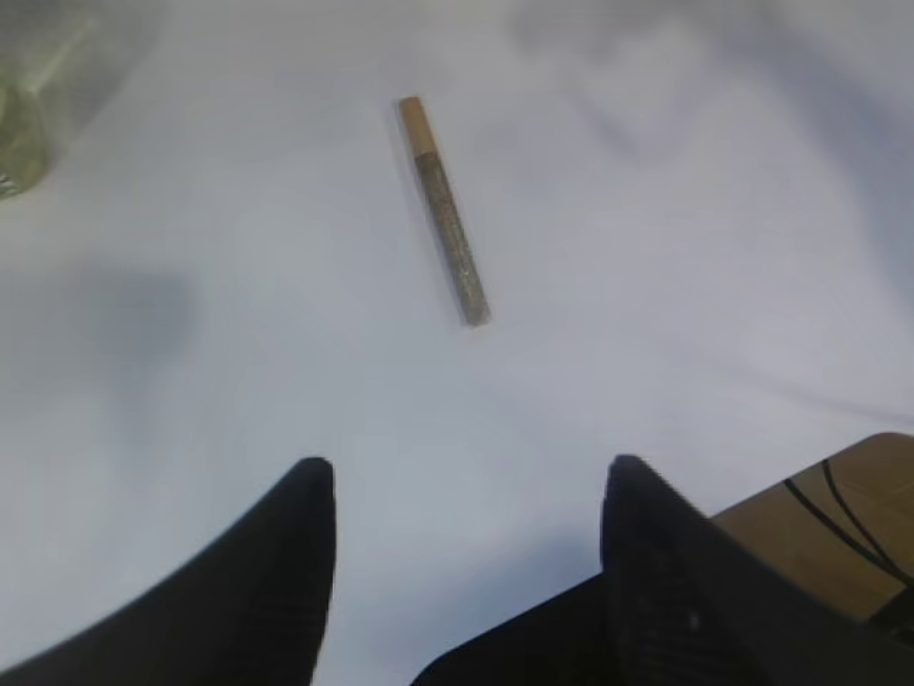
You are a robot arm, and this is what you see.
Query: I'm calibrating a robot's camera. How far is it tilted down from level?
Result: 75 degrees
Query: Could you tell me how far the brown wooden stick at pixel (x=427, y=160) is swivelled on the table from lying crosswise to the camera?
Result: 71 degrees
